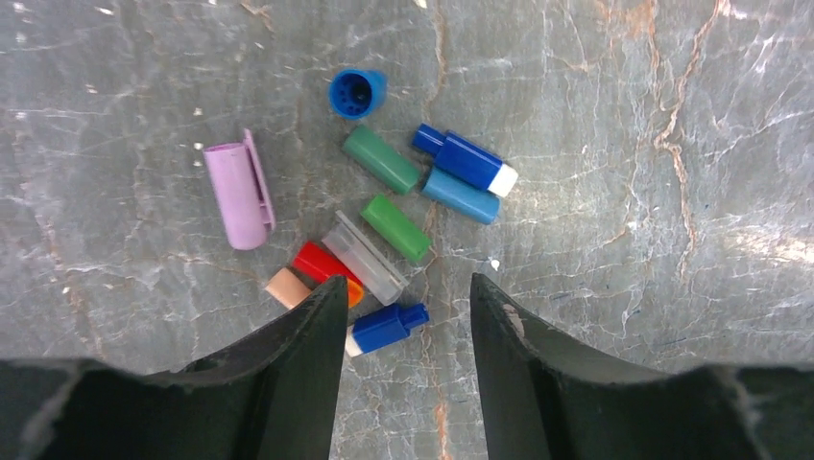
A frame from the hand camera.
Based on the photo, the length of the lilac cap at (x=232, y=160) is estimated at 4 cm.
The lilac cap at (x=232, y=160) measures 2 cm across.
The z-distance from the camera to the blue cap at (x=473, y=201) is 16 cm.
